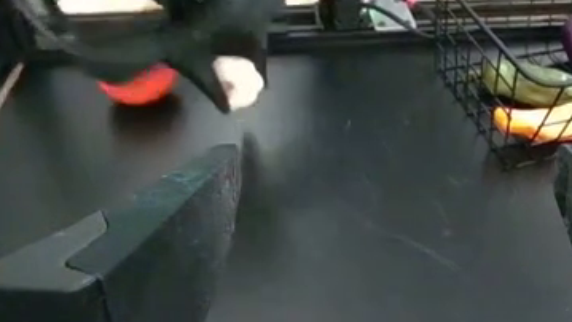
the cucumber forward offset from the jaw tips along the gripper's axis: 0.405 m
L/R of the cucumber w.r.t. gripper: Right
